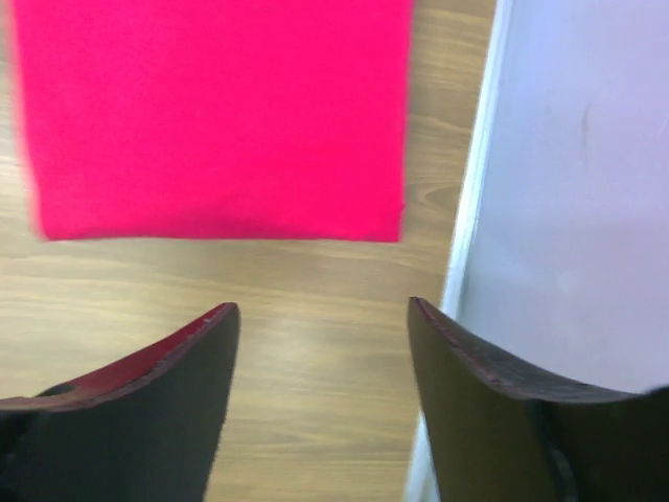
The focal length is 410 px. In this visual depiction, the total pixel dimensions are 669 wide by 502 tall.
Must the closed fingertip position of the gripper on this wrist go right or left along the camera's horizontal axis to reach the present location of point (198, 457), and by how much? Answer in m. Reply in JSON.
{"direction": "left", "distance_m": 0.030}

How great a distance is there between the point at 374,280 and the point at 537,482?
0.273 meters

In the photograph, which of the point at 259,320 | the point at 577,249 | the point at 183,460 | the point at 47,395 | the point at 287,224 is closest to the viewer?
the point at 47,395

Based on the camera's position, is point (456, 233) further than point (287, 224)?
Yes

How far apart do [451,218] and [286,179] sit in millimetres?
139

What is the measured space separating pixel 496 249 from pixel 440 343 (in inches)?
9.72

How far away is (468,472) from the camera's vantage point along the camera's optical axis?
3.32 inches

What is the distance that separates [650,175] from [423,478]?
292 mm

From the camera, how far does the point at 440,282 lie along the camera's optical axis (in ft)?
1.116

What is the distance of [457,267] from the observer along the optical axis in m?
0.341

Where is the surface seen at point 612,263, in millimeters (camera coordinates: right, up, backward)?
(152, -5, -226)

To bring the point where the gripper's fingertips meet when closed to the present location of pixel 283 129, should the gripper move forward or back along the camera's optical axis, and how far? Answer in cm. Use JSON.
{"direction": "forward", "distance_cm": 13.0}

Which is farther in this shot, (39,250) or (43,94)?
(39,250)

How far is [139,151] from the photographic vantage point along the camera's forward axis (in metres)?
0.269

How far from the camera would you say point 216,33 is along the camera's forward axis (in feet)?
0.879

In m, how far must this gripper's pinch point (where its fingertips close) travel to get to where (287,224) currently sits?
0.150

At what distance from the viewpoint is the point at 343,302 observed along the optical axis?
0.331 m

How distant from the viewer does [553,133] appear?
28.6 centimetres

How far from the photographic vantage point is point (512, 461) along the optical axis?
0.063 meters

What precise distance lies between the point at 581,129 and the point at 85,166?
1.054 feet

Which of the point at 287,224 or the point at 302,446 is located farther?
the point at 302,446

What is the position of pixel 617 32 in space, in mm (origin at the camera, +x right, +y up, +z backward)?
(168, 133, -245)

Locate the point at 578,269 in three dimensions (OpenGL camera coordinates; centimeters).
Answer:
(14.7, -0.9, -25.0)

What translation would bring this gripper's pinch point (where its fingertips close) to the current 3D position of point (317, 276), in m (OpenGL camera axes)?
(-0.010, 0.002, -0.177)

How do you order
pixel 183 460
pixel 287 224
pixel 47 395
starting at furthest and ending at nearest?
pixel 287 224 → pixel 183 460 → pixel 47 395

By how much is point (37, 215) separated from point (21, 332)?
96mm

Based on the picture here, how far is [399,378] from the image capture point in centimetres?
34.5
